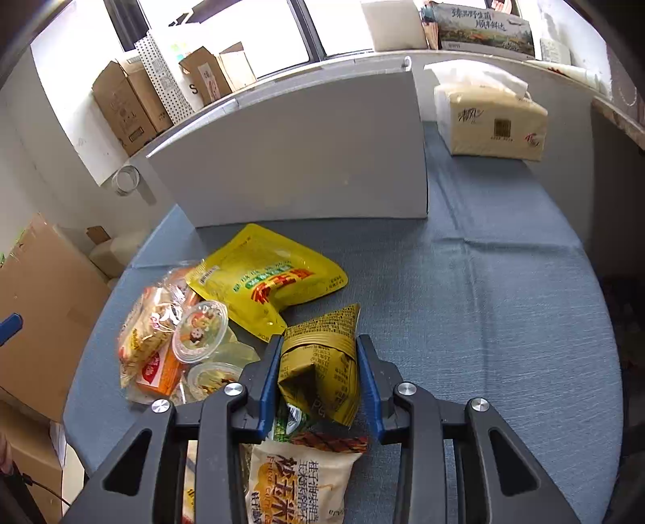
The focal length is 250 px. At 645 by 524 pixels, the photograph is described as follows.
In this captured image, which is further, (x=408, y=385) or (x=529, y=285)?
(x=529, y=285)

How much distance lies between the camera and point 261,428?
0.209 ft

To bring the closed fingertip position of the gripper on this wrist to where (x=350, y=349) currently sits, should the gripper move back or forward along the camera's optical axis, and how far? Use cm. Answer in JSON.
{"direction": "back", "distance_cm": 2.0}

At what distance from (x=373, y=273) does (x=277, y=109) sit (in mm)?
137

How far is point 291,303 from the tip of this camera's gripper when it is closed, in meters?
0.044

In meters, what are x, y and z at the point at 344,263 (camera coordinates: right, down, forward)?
(0.020, -0.011, 0.184)

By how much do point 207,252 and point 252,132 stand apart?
14.0 centimetres

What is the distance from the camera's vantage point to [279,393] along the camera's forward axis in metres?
0.094

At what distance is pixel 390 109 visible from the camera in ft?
0.410

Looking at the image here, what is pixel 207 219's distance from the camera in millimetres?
281

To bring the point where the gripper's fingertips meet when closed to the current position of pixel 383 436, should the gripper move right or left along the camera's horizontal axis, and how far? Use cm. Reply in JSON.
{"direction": "right", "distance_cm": 1.9}

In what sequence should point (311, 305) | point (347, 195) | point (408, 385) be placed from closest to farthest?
point (408, 385) → point (311, 305) → point (347, 195)

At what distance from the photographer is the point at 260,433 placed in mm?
63

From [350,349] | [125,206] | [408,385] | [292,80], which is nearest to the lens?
[408,385]

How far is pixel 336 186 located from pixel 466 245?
0.112 m

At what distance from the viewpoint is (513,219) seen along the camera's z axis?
0.158 metres

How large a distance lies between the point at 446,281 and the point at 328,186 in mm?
118

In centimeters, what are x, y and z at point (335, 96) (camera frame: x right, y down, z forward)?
(1.2, -11.8, 12.8)

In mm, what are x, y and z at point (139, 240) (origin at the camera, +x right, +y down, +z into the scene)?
(-628, -138, 701)

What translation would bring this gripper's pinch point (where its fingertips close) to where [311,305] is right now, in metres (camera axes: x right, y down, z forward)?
(-0.006, -0.018, 0.040)

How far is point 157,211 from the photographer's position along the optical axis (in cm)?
65.1

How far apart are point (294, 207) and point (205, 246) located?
0.383 ft

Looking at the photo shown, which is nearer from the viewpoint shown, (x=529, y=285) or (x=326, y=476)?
(x=326, y=476)

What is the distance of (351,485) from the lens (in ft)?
0.301

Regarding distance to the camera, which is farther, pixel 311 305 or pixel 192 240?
pixel 192 240

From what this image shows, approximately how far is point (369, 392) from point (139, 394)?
0.189 meters

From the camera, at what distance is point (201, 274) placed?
0.200 m
